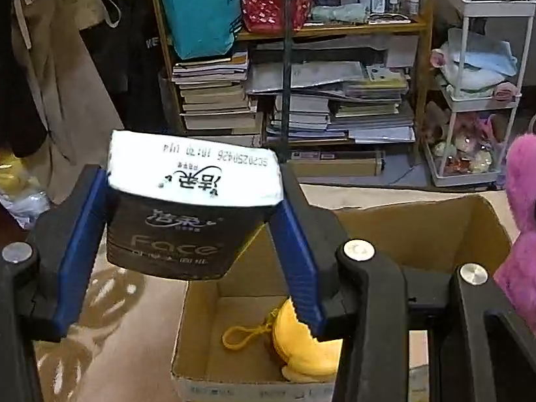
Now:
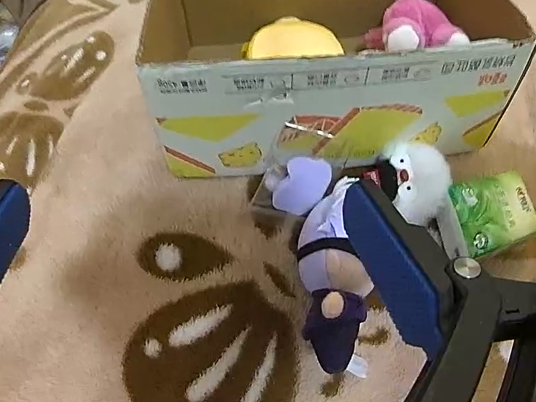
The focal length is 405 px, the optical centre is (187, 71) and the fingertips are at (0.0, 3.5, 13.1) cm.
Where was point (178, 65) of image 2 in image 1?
[210, 381]
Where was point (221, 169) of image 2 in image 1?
out of view
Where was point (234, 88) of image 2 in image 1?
[258, 395]
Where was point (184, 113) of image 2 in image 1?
[211, 401]
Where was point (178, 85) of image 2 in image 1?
[208, 391]
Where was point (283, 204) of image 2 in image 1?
out of view
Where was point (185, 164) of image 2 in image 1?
out of view
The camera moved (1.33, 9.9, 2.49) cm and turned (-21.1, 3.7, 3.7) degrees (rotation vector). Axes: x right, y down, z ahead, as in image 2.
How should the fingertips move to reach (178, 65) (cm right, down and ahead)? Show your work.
Same point in image 1: (210, 381)
Lens distortion: too large to triangulate
Depth by eye ≈ 20.1 cm
Right of the camera = (x - centre x) · depth / focal length = (178 - 187) · 20.1 / 405 = -0.4 cm
Down from the camera = (y - centre y) · depth / focal length = (65 - 71) · 20.1 / 405 = -0.3 cm
From the fingertips = (right, down, depth) - fingertips = (-0.4, -0.3, 20.1) - (0.0, 3.5, 13.1) = (-0.4, -3.8, 7.0) cm
Between the fingers? no
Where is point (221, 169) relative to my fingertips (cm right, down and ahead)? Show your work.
Same point in image 1: out of view, so can't triangulate
Depth by eye ≈ 26.5 cm
Right of the camera ≈ 2.3 cm
Down from the camera ≈ 6.6 cm
From the fingertips = (right, down, depth) - fingertips = (2.3, 6.6, 26.5) - (0.0, 3.5, 13.1) = (2.3, 3.1, 13.4) cm
Between the fingers? no
